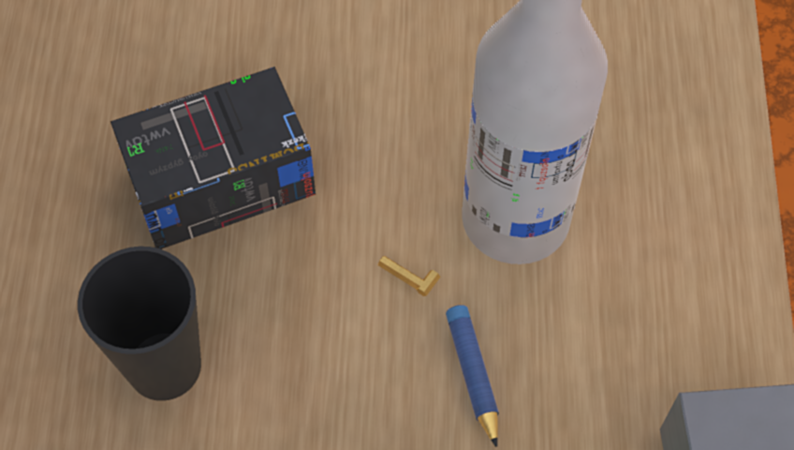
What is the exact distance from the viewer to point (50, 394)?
871 millimetres

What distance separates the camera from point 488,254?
916mm

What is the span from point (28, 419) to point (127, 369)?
4.03 inches

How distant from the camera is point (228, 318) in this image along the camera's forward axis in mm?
896

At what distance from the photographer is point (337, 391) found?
87.2cm

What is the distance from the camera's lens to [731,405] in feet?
2.602

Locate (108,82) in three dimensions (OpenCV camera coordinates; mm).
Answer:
(-213, -105, 984)

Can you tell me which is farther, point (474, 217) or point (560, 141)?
point (474, 217)

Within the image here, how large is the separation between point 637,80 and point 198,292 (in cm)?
35.6

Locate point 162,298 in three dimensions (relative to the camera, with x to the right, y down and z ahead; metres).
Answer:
(-0.149, 0.047, 0.847)

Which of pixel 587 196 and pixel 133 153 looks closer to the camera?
pixel 133 153

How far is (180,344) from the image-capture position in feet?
2.596

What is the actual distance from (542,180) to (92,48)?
15.02 inches

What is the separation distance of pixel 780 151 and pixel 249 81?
1006 mm

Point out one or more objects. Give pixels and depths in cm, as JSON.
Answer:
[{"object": "marker", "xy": [474, 369], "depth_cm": 86.3}, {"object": "hex key", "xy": [410, 277], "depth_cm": 90.2}]

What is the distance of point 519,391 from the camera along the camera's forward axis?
872mm

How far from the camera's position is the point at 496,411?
0.852 meters

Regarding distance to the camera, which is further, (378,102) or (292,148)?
(378,102)
